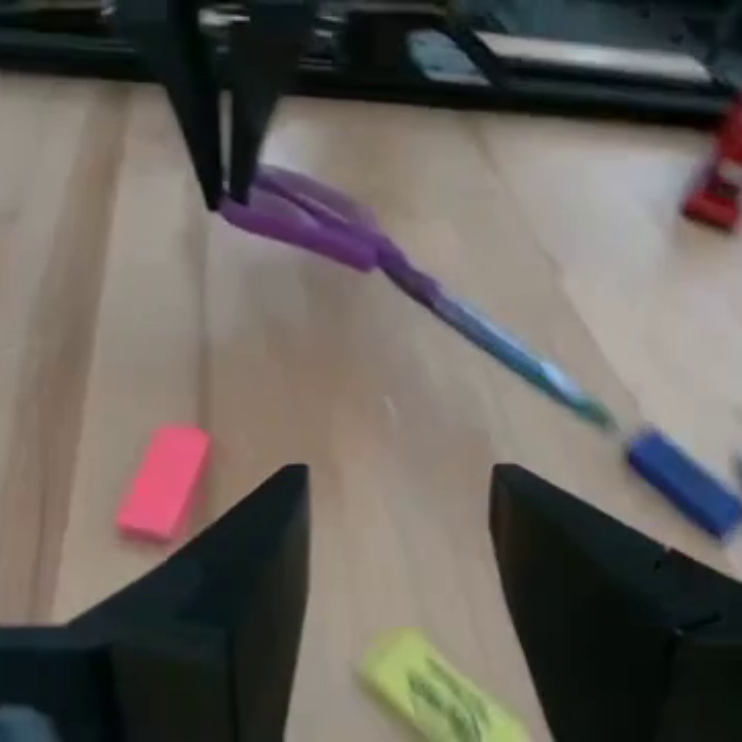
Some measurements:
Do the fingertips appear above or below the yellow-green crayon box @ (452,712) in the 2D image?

above

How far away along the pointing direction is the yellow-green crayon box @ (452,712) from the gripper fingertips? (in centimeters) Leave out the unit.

4.5

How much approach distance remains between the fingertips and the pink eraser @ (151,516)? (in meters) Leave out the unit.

0.091

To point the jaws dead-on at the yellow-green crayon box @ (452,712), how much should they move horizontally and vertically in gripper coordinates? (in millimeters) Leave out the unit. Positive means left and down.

-22, 98

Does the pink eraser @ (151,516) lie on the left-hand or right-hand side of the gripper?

left

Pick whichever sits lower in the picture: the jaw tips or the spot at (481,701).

the spot at (481,701)

